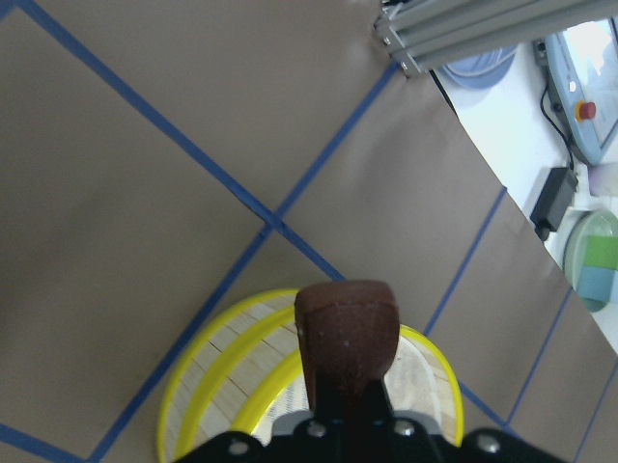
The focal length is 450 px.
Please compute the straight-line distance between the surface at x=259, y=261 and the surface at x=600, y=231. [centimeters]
It comes to 72.9 centimeters.

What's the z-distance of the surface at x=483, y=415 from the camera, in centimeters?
59.4 centimeters or so.

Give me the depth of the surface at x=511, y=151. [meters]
Depth: 0.691 meters.

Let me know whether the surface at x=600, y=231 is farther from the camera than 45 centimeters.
yes

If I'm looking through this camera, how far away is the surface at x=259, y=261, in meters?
Roughly 0.396 meters.

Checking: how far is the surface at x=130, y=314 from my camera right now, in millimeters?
It's 343 millimeters away.

